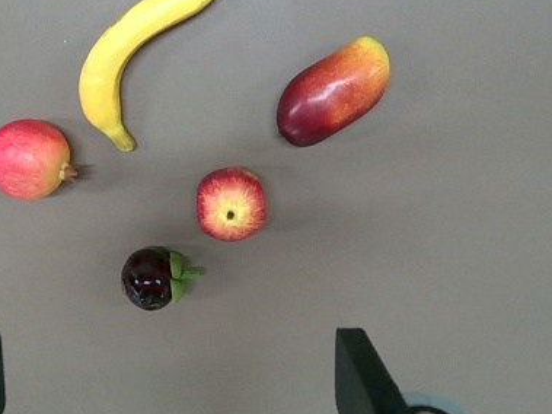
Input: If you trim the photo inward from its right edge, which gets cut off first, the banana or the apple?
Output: the apple
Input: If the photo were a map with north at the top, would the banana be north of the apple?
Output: yes
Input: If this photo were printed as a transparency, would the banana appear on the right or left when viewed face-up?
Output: left
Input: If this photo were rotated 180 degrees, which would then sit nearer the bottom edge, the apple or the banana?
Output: the banana
